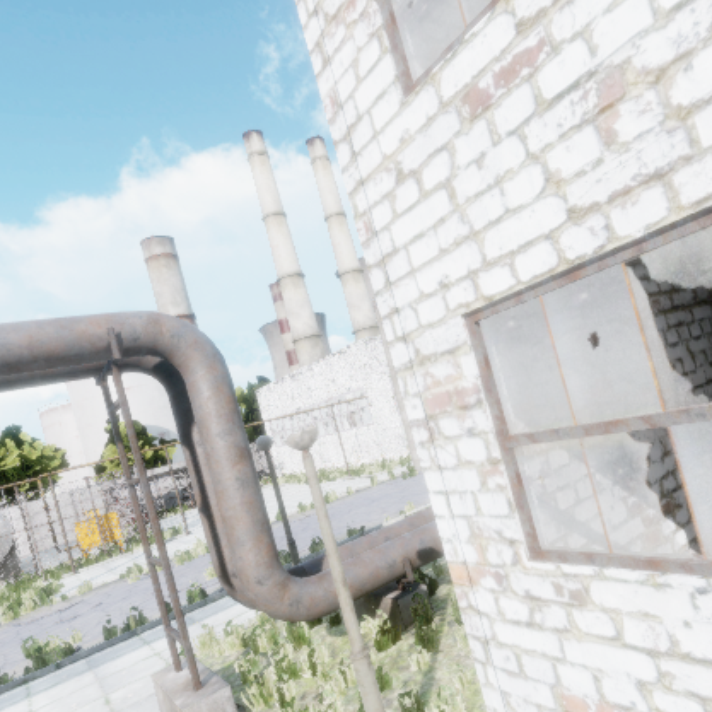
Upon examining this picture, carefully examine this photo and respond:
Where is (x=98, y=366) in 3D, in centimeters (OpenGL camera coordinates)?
(-342, -18, -789)

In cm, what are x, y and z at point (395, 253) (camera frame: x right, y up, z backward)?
(40, 94, -514)

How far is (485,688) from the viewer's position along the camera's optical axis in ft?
16.4

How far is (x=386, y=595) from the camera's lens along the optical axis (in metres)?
8.35

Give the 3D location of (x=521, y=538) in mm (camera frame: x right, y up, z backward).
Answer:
(1391, -1524, -4314)

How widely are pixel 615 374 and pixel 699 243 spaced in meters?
2.24

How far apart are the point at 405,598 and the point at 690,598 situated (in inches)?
218

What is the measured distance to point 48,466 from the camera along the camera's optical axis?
46013mm

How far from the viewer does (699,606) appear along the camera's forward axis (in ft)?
10.2

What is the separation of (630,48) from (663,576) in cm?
322

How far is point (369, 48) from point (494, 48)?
1510 mm

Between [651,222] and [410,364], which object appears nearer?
[651,222]

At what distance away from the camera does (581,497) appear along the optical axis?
5948mm

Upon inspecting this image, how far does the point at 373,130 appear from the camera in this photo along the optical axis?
5137 millimetres

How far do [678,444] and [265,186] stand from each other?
53.1m

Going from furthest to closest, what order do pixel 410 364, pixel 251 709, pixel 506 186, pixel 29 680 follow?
pixel 29 680, pixel 251 709, pixel 410 364, pixel 506 186

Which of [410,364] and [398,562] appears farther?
[398,562]

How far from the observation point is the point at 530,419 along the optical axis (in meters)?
5.81

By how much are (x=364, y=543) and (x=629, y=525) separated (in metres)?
4.47

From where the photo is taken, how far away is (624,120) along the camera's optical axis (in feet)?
10.3

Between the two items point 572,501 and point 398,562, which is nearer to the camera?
point 572,501

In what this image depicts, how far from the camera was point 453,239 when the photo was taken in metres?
4.47

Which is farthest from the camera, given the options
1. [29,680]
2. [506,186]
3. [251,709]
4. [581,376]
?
[29,680]
